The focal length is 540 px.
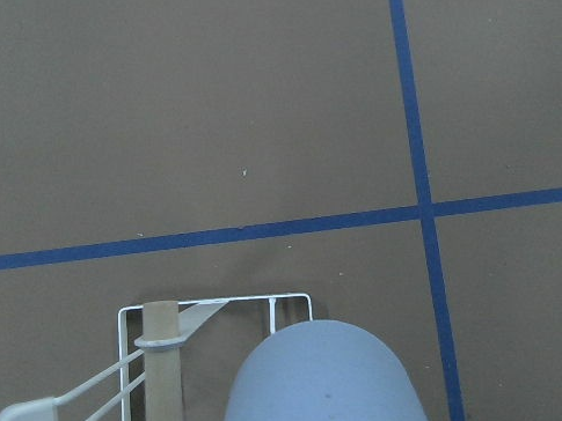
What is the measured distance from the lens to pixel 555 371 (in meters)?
0.370

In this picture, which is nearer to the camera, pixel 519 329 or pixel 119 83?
pixel 519 329

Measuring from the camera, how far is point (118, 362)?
1.231ft

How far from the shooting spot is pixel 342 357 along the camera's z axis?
0.163 metres

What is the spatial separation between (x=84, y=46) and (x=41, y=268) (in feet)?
0.544

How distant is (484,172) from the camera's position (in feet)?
1.255

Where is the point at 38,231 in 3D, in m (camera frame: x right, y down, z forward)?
(-0.174, 0.015, 0.391)

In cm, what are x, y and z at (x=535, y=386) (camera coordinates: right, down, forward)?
(17.7, 12.3, 37.0)

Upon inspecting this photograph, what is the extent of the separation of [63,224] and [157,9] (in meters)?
0.173

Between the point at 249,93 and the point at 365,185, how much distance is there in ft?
0.355

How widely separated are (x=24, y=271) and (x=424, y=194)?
0.291m

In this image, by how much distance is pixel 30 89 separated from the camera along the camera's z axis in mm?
400

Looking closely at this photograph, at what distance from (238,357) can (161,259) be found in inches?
3.47

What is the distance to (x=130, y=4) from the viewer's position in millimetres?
402

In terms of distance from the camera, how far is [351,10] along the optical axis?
1.298 ft

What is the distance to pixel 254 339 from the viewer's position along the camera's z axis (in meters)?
0.379

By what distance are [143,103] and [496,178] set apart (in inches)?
10.31

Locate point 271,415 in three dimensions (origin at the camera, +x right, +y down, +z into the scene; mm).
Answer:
(-2, 55, 145)

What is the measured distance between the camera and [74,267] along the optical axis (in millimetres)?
388
